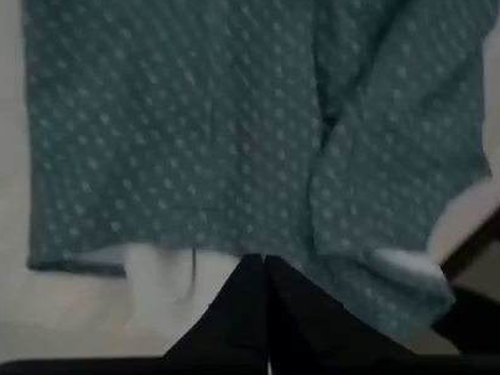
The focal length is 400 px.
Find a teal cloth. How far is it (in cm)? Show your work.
Position in the image: (258, 110)
Opposite edges: (32, 157), (484, 157)
Size in pixels = 484 - 32 = 452 px
Actual size: about 25.1 cm
Depth = focal length * actual size / size in pixels = 400 * 25.1 / 452 = 22.2 cm
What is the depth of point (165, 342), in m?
0.231
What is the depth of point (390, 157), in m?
0.223
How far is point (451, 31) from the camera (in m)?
0.210
